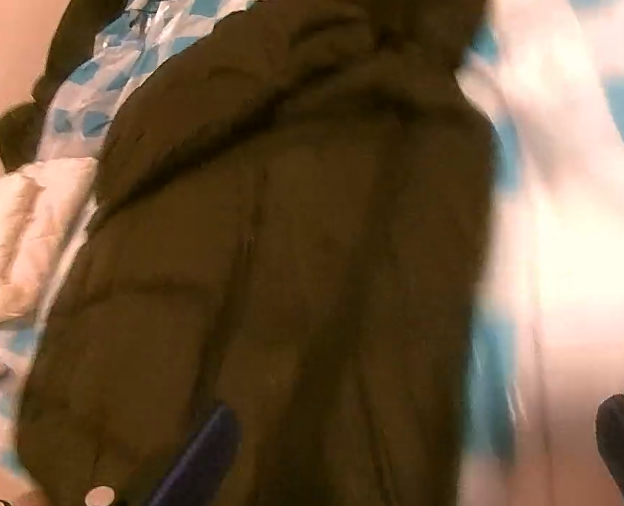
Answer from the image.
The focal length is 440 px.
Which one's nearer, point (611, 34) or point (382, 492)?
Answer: point (382, 492)
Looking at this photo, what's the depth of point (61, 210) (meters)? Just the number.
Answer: 0.658
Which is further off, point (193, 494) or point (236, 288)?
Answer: point (236, 288)
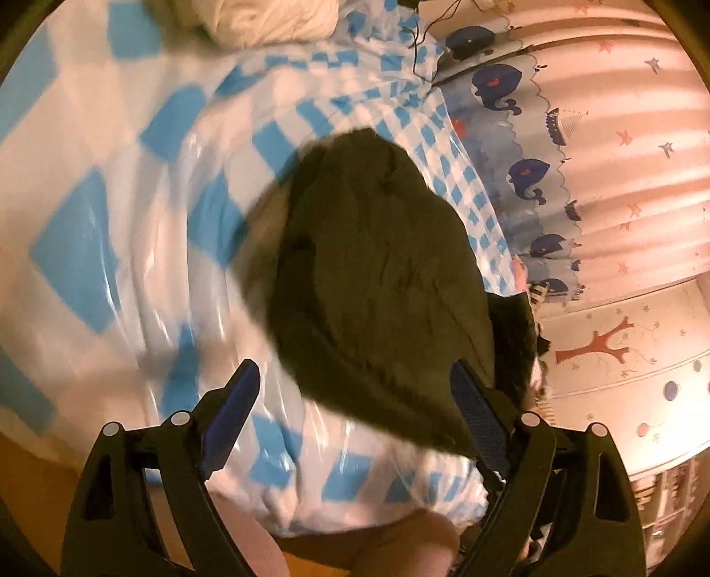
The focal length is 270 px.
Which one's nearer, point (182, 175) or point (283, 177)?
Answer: point (182, 175)
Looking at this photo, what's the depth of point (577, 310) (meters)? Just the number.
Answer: 1.498
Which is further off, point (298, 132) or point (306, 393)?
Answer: point (298, 132)
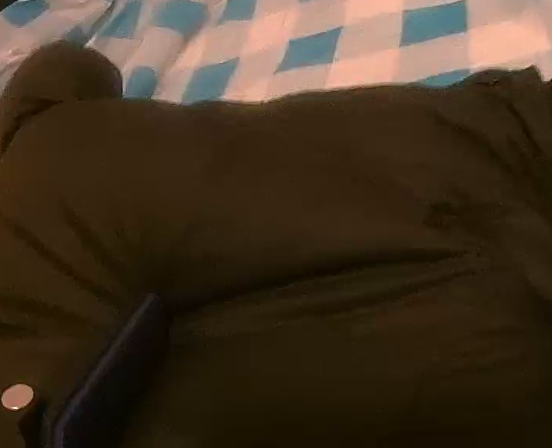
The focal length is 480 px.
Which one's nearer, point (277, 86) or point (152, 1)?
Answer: point (277, 86)
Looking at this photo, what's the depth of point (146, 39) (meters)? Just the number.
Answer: 0.504
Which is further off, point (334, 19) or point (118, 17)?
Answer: point (118, 17)
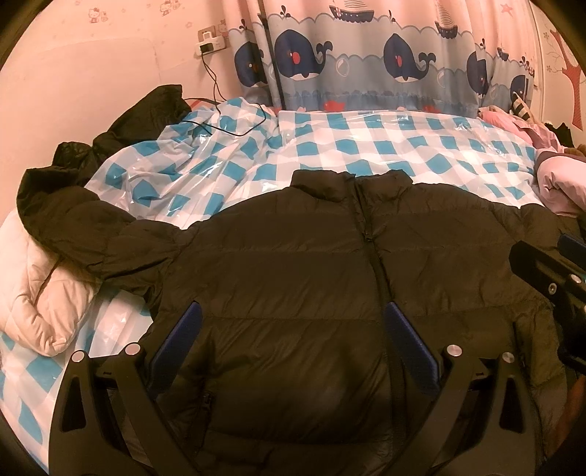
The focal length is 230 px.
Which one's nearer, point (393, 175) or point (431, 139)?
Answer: point (393, 175)
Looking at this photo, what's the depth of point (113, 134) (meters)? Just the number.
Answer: 0.418
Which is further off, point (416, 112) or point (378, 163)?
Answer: point (416, 112)
